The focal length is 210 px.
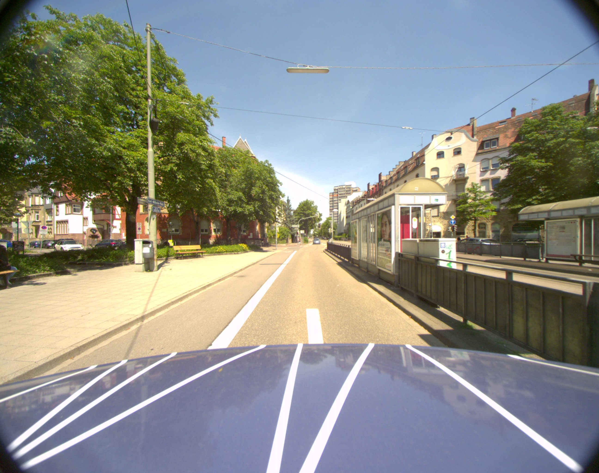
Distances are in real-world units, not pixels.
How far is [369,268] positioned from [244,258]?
10428 millimetres

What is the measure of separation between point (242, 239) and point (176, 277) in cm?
3077

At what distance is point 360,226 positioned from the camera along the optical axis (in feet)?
30.9

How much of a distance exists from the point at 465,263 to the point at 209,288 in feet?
46.4

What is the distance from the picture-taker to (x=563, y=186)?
1741cm

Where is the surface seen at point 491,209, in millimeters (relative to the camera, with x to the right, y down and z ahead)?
(28149, -4377, 31043)

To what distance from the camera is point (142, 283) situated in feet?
23.4

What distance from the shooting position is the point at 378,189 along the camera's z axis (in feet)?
215

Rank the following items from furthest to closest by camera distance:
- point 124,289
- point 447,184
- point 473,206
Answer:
point 447,184
point 473,206
point 124,289

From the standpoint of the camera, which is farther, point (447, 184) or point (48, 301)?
point (447, 184)

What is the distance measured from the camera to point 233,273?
376 inches

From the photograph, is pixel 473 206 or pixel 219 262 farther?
pixel 473 206

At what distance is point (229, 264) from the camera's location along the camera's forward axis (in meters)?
12.7

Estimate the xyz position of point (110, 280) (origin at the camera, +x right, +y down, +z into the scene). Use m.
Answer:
(-6.80, 1.48, 7.51)

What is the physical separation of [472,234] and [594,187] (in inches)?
863

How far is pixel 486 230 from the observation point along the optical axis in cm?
3410

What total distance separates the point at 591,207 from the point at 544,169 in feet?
53.7

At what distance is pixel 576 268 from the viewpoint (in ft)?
30.1

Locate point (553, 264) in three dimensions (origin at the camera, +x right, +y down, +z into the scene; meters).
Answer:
(14.46, 1.45, 12.04)

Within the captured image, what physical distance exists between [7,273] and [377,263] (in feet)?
33.7

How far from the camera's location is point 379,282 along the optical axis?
6.81 metres

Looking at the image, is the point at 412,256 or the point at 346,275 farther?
the point at 346,275

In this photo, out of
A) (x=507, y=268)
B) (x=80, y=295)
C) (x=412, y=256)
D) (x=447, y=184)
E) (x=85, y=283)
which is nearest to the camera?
(x=412, y=256)
